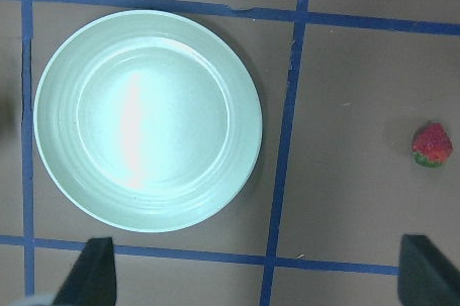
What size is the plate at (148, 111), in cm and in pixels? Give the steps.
Real size ≈ 19.6 cm
Edges: (34, 121), (261, 121)
Size in the image = 261 − 34 = 227 px
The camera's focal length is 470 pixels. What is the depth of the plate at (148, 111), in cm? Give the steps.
Distance from the camera = focal length × real size / size in the image = 470 × 19.6 / 227 = 40.6 cm
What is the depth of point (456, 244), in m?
0.461
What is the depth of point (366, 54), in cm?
41.8
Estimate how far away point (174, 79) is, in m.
0.417
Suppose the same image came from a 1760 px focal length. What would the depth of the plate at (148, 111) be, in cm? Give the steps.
Distance from the camera = focal length × real size / size in the image = 1760 × 19.6 / 227 = 152.0 cm
